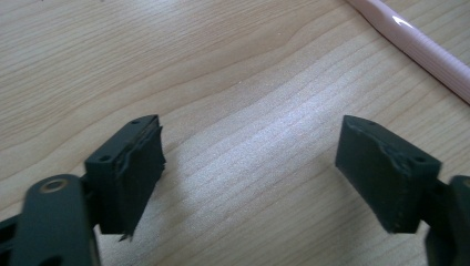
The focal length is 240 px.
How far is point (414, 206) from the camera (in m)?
0.067
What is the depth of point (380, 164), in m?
0.074
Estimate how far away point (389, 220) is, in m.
0.072
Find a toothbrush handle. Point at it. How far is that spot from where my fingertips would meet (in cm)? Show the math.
Where the fingertips would meet: pixel (256, 137), depth ≈ 11.2 cm
Toothbrush handle: pixel (427, 50), depth ≈ 12.8 cm
Forward = object depth - fingertip depth = 12.8 - 11.2 = 1.6 cm
Right of the fingertips ≈ 9.3 cm
Down from the fingertips ≈ -4.6 cm
Total distance = sqrt(forward^2 + right^2 + down^2) = sqrt(1.6^2 + 9.3^2 + (-4.6)^2) = 10.5 cm
